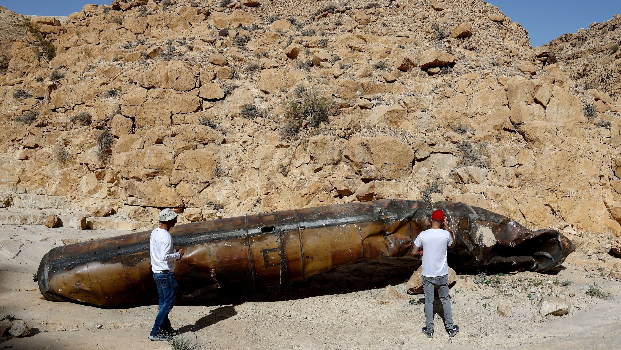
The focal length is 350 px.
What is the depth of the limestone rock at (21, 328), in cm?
422.3
